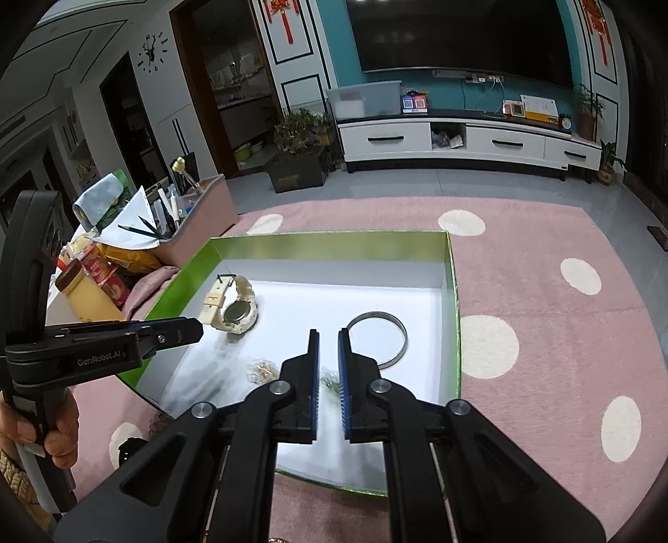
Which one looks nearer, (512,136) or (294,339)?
(294,339)

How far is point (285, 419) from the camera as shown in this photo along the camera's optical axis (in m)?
0.066

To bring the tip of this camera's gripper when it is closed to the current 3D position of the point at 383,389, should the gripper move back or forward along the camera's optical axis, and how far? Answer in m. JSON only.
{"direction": "back", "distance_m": 0.057}

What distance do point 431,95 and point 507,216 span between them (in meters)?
1.680

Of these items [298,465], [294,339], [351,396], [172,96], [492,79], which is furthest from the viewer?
[172,96]

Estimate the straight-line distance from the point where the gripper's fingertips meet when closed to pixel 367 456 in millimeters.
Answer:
103

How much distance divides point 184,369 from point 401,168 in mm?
1753

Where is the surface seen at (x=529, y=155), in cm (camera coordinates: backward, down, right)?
(-120.3, -77.8, 133.1)

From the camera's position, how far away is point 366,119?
56.29 inches

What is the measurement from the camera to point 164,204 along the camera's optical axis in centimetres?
38.8

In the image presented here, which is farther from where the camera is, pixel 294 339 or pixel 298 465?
pixel 294 339

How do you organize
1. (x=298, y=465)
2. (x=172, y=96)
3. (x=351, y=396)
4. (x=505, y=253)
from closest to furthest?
(x=351, y=396) → (x=298, y=465) → (x=505, y=253) → (x=172, y=96)

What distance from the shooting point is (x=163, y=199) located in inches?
14.91

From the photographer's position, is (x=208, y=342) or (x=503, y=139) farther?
(x=503, y=139)

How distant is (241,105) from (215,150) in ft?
3.178

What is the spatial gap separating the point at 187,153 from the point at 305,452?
2980 millimetres

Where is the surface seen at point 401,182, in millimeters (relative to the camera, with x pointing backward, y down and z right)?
(-1493, -554, 439)

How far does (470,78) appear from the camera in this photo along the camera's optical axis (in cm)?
121.7

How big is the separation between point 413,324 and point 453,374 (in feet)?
0.337

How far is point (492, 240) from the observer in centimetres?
29.5

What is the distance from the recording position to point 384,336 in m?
0.228

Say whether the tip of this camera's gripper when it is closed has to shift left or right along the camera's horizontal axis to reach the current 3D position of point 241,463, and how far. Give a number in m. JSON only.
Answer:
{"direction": "left", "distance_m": 0.021}

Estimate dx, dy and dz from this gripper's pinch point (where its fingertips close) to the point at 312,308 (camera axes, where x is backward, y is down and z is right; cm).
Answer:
(-14.5, 0.3, -2.0)

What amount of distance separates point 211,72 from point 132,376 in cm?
429.3

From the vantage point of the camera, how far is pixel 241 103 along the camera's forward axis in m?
2.640

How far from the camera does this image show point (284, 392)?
0.242 feet

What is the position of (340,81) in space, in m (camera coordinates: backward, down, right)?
(-1.533, -1.415, 0.072)
